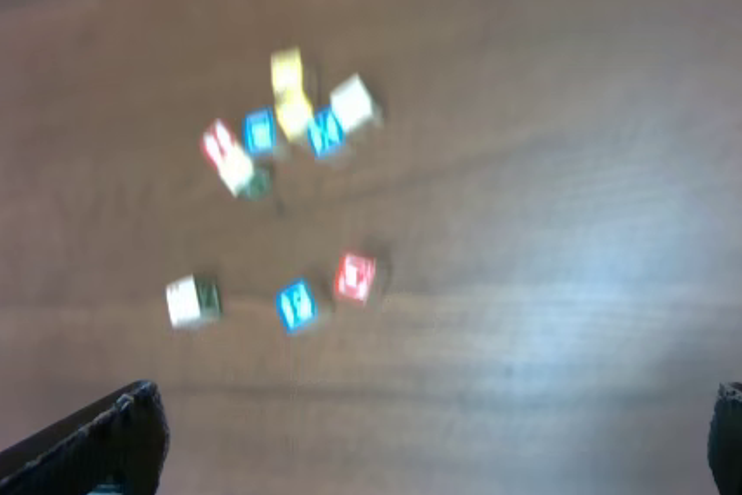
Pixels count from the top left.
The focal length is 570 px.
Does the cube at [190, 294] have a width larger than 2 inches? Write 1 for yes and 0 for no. 0
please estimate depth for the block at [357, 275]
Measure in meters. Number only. 0.436
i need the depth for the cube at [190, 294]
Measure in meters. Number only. 0.484
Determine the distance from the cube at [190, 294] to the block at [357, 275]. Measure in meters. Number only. 0.159
